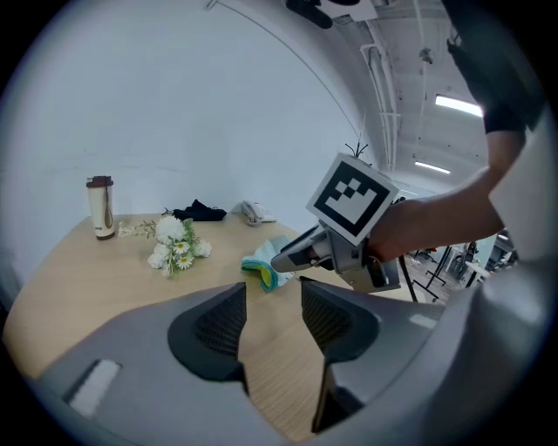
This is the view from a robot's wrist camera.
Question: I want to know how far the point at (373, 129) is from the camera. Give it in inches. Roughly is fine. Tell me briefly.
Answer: The camera is separated from the point at (373, 129) by 90 in.

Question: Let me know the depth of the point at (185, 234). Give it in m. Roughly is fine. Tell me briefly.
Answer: The distance between the lens and the point at (185, 234) is 0.27 m.

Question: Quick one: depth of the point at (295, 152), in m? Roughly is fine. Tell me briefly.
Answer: The depth of the point at (295, 152) is 1.00 m.

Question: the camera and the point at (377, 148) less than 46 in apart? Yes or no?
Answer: no

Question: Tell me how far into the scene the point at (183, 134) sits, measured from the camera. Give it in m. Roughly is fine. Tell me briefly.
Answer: Relative to the camera, the point at (183, 134) sits at a depth of 0.47 m.

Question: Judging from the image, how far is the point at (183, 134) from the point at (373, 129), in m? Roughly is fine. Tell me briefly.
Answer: Between the point at (183, 134) and the point at (373, 129), the distance is 3.74 m.

